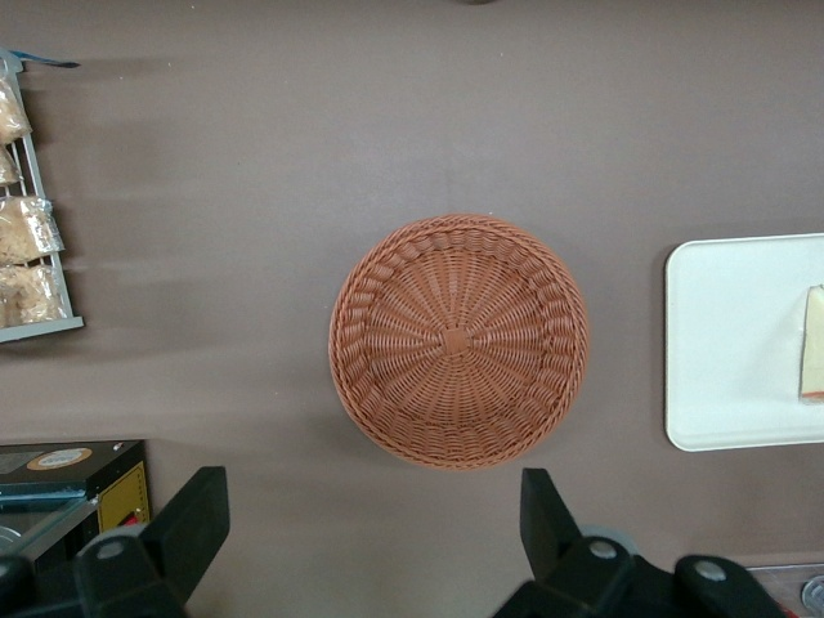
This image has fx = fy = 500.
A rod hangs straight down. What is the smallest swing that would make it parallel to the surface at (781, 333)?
90°.

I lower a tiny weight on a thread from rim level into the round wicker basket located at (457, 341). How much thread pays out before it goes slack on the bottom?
43 millimeters.

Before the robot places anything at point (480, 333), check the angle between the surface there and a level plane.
1°.

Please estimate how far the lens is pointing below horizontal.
84°.

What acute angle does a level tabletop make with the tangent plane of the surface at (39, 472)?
90°.

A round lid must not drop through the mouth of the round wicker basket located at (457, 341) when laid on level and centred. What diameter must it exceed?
273 millimeters.

